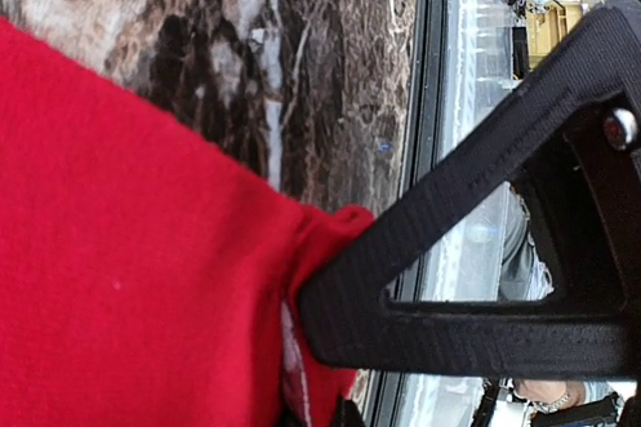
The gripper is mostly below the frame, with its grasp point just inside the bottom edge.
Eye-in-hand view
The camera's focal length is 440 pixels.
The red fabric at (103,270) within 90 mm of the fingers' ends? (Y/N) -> Y
